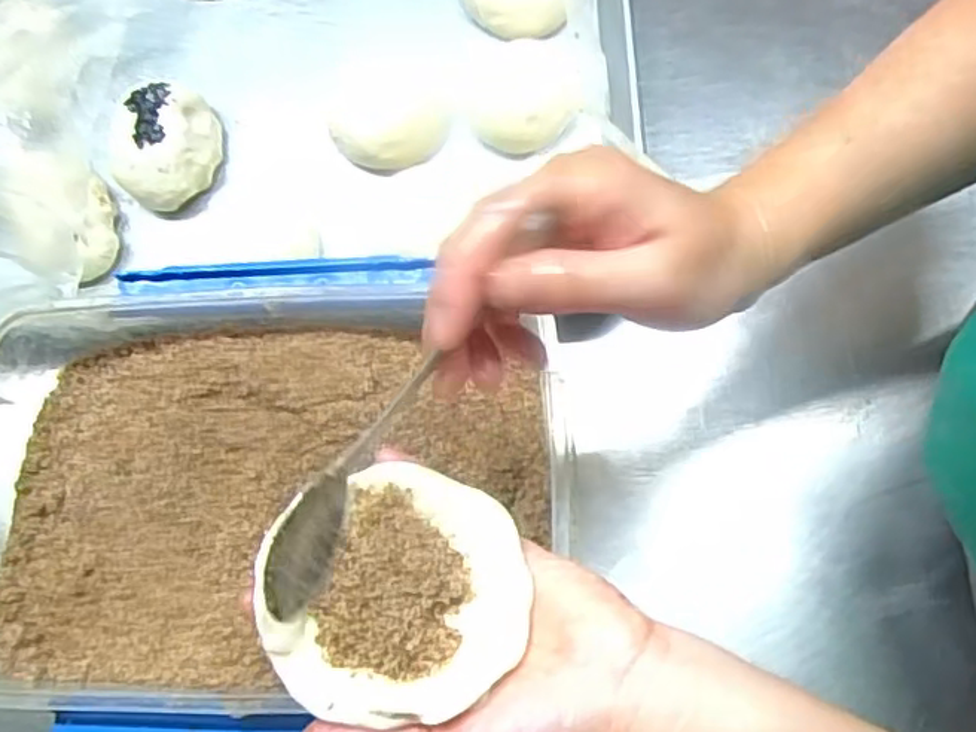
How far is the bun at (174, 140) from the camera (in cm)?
54.6
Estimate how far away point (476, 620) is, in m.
0.297
